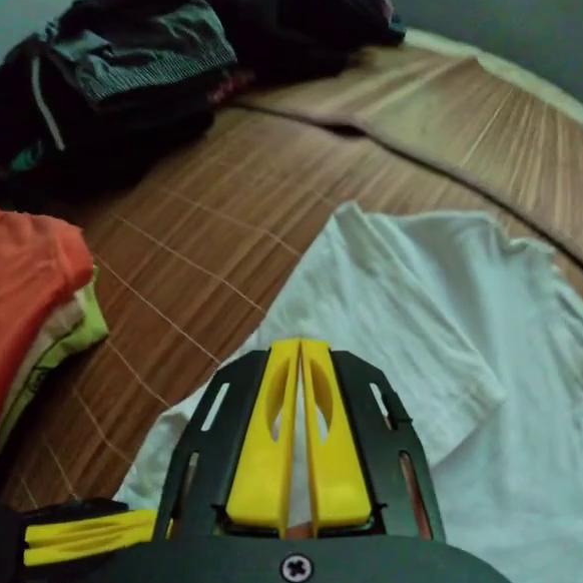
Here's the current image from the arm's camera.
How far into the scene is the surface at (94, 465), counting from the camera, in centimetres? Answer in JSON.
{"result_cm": 17.6}

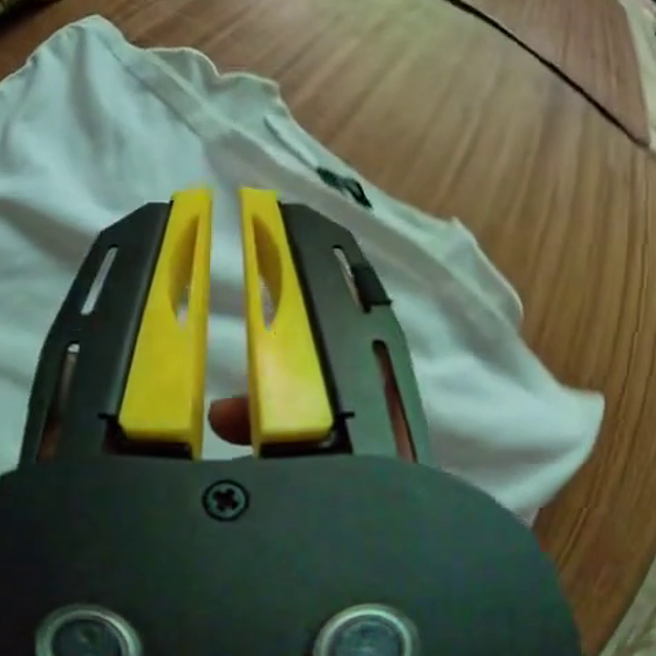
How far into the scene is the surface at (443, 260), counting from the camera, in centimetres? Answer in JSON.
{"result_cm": 31.2}

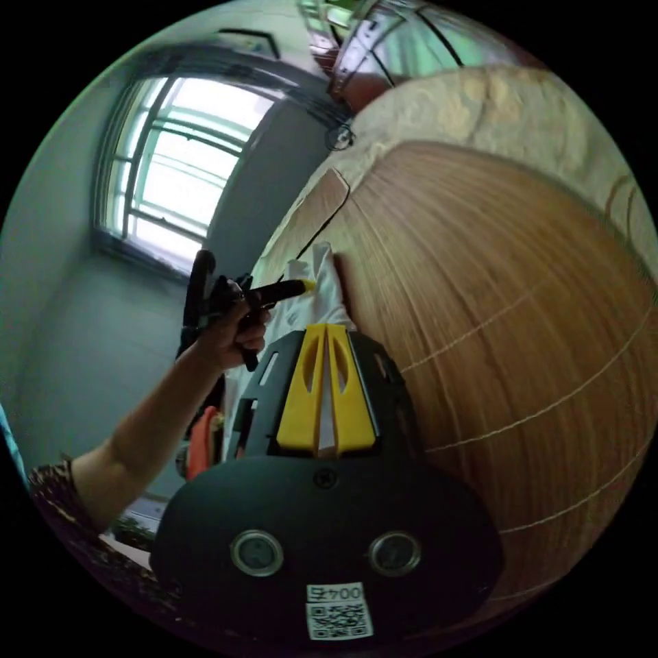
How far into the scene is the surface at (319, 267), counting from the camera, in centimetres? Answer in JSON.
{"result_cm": 31.6}

